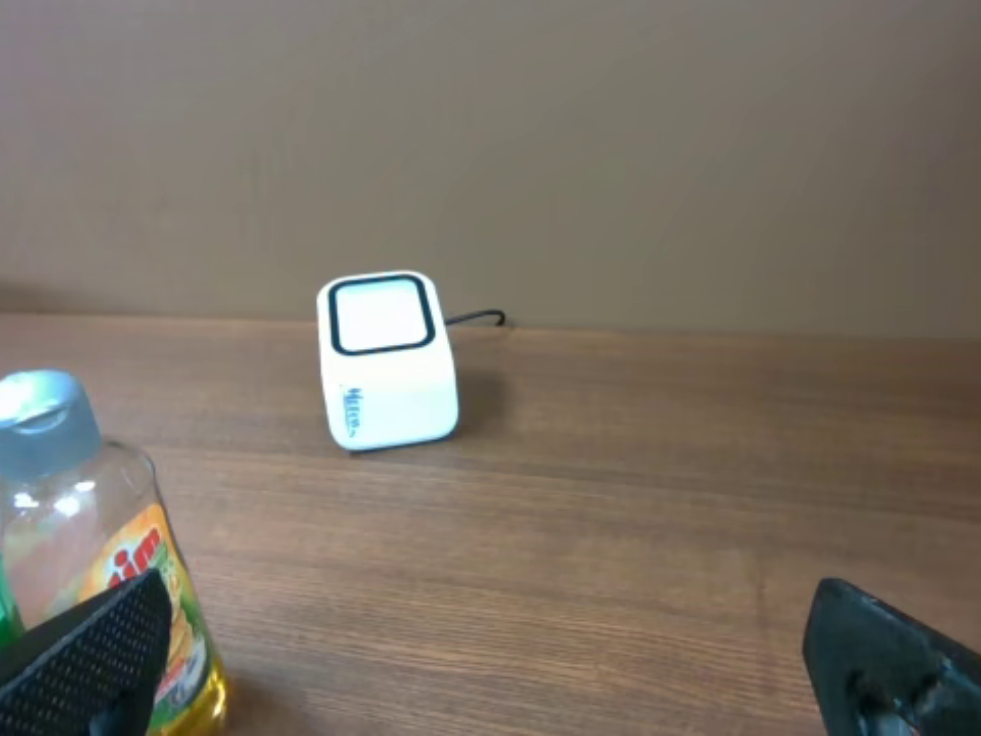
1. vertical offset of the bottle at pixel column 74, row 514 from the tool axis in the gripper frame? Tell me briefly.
The gripper should go 6 cm down.
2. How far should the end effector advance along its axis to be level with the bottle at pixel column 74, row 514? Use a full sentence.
Along the tool axis, the bottle at pixel column 74, row 514 sits beyond the tool tip by 10 cm.
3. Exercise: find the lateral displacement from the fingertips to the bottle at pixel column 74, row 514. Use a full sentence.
The lateral shift required before the jaws line up with the bottle at pixel column 74, row 514 is 13 cm to the left.
